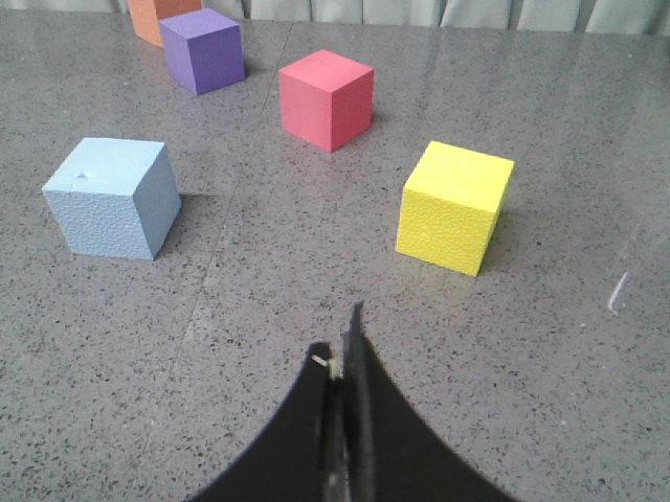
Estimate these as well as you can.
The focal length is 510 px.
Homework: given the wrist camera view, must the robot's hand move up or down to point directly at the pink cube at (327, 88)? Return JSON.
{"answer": "up"}

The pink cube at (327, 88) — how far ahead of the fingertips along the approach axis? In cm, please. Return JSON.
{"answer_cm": 35.0}

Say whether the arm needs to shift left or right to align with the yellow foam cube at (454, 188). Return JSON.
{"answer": "right"}

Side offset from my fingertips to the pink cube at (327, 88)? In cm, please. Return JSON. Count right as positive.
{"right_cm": -1.0}

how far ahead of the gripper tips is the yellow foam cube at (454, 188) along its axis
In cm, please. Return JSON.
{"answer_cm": 22.6}

